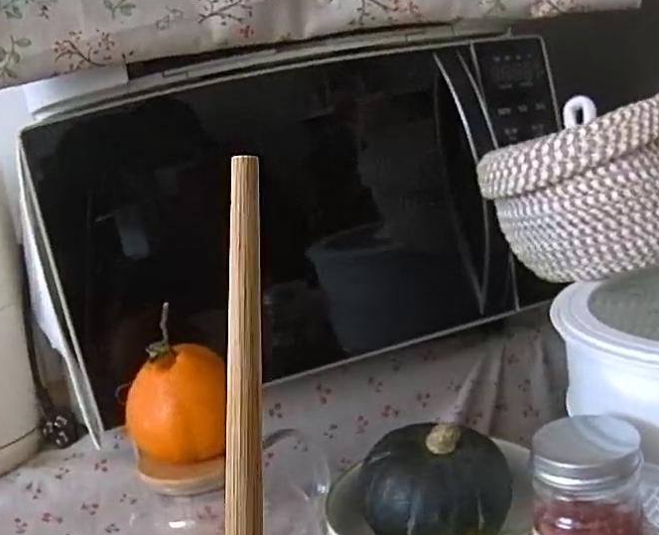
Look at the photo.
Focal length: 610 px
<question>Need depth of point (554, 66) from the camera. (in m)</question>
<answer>0.762</answer>
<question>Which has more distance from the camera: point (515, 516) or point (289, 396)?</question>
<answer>point (289, 396)</answer>
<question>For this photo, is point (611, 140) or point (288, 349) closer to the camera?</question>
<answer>point (611, 140)</answer>
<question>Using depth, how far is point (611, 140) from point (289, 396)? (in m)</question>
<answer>0.350</answer>
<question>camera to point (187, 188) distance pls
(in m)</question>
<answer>0.546</answer>
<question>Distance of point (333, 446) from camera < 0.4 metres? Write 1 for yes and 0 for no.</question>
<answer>0</answer>
